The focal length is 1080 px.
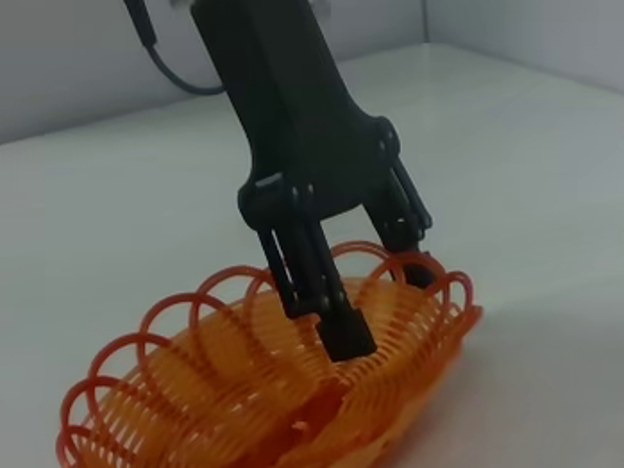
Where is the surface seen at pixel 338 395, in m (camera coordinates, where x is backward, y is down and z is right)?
(-0.417, 0.063, 0.010)

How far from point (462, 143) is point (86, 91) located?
0.33 m

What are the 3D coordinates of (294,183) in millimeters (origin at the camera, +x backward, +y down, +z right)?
(-378, -18, -6)

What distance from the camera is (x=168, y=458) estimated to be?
1.309 ft

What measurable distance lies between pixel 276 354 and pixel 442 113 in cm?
37.8

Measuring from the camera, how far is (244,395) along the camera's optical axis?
424 millimetres

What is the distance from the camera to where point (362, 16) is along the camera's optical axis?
3.097ft

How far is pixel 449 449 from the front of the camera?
396mm

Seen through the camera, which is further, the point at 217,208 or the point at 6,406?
the point at 217,208

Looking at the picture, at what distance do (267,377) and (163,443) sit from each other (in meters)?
0.05

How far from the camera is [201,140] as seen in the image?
2.602 feet

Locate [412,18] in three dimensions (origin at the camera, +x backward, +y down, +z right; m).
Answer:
(-0.962, -0.188, 0.087)

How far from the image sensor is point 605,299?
0.49 m

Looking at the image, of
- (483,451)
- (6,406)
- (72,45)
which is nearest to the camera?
(483,451)

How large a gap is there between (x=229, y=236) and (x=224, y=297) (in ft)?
0.27

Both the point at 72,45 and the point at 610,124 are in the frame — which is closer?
the point at 610,124

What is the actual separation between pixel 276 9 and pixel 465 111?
1.346ft

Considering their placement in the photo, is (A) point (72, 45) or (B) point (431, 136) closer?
(B) point (431, 136)

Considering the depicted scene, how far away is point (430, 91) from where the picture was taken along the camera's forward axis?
825 mm

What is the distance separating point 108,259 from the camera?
1.992ft

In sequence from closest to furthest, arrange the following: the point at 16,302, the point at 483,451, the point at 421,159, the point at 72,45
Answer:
the point at 483,451 < the point at 16,302 < the point at 421,159 < the point at 72,45

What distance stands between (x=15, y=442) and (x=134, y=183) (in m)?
0.31

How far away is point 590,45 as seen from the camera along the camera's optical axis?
770mm
